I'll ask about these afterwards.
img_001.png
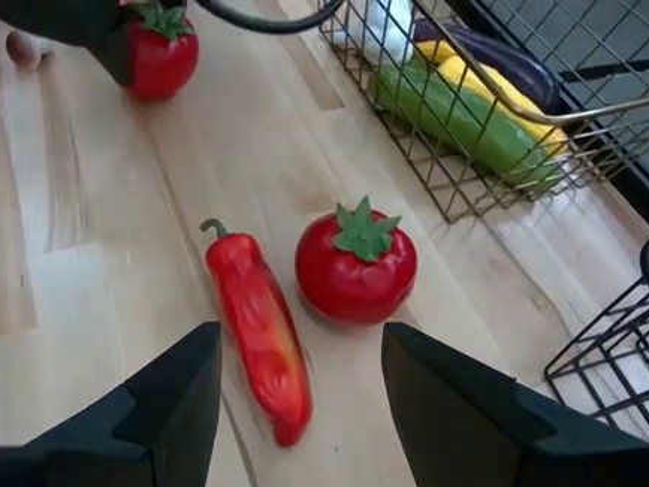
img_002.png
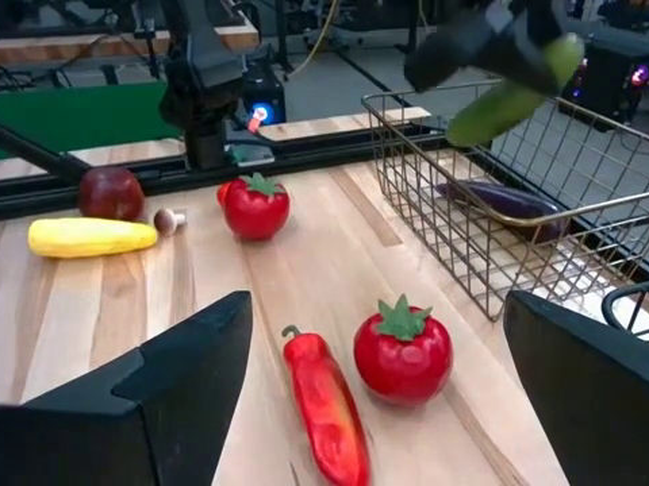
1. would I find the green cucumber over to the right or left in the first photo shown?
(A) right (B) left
A
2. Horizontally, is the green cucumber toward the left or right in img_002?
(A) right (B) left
A
